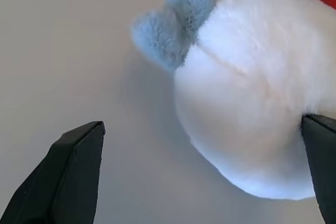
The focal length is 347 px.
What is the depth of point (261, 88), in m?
0.114
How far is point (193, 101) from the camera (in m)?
0.125
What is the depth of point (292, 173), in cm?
12.0
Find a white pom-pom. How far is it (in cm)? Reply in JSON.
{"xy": [283, 112], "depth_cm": 11.4}
